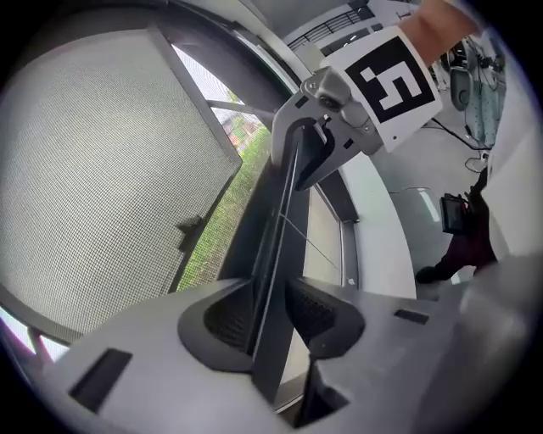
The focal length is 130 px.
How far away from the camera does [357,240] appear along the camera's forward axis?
2.296 feet

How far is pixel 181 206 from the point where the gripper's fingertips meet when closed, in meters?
0.367

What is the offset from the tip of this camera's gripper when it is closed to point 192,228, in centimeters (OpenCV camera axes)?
(-24.0, -1.6, 23.7)

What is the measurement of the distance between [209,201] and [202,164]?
0.140m

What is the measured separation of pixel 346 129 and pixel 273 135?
0.274 feet

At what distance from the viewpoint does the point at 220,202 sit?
1.473 feet

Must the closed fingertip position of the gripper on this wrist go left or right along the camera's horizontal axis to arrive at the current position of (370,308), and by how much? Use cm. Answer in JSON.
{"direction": "right", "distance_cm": 3.6}

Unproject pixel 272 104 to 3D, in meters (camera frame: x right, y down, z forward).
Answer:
(0.010, -0.382, 0.357)

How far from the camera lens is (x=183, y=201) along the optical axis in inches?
13.66

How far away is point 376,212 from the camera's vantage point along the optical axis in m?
0.705

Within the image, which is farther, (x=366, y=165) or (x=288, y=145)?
(x=366, y=165)

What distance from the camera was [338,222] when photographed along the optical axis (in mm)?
785

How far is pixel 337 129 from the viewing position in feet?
0.371

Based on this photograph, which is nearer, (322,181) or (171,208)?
(171,208)

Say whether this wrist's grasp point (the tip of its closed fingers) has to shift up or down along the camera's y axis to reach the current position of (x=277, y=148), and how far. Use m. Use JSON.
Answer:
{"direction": "up", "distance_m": 0.139}

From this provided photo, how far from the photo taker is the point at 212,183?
0.445 m

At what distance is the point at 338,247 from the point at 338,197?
29.2 centimetres

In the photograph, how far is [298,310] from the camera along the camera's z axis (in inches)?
3.18

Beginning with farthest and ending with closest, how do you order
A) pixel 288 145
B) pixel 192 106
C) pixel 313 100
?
pixel 192 106 > pixel 288 145 > pixel 313 100

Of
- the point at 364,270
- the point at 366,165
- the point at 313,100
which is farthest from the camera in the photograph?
the point at 366,165

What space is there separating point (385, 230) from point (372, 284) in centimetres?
32.6

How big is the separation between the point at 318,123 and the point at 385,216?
34.12 inches

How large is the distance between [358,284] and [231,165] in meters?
0.863

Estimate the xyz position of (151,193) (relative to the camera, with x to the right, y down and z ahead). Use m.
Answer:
(-0.312, -0.059, 0.263)

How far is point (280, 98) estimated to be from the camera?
333 mm

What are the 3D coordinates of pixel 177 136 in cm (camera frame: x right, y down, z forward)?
(-29.9, -26.0, 32.1)

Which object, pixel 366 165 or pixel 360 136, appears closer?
pixel 360 136
